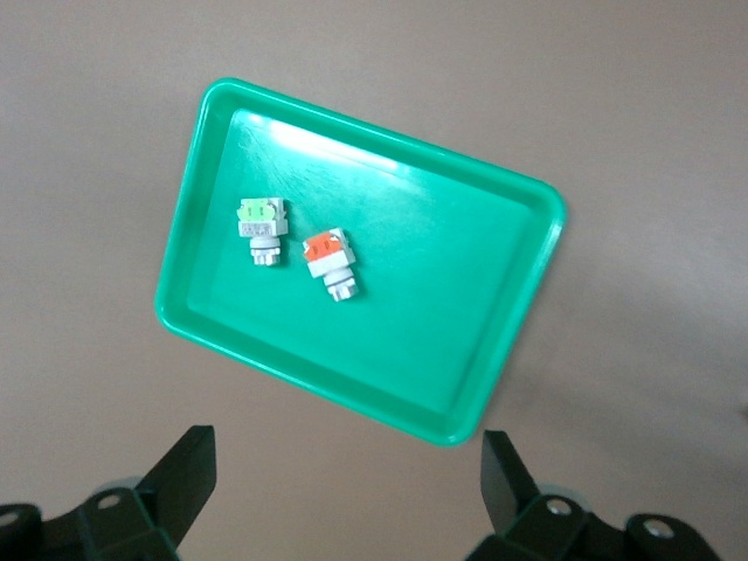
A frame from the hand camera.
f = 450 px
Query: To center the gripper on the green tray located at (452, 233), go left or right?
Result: right
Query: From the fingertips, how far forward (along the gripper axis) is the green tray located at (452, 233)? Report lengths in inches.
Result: 10.0 in
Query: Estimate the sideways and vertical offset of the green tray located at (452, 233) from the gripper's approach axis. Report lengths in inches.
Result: 3.0 in right, 3.4 in up
